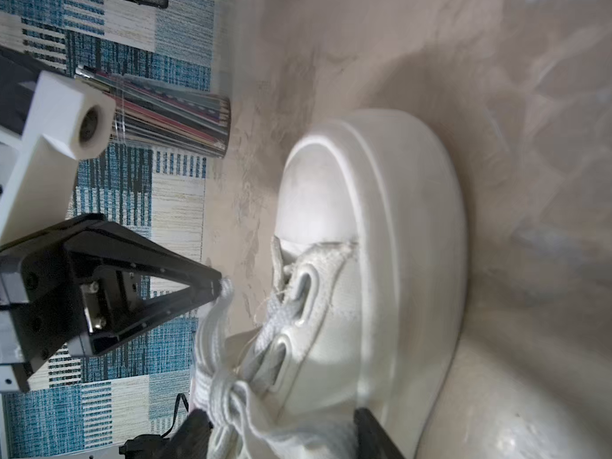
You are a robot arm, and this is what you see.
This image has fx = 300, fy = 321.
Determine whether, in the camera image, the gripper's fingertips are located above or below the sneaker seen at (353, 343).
below
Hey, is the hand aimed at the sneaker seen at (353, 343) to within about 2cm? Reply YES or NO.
NO
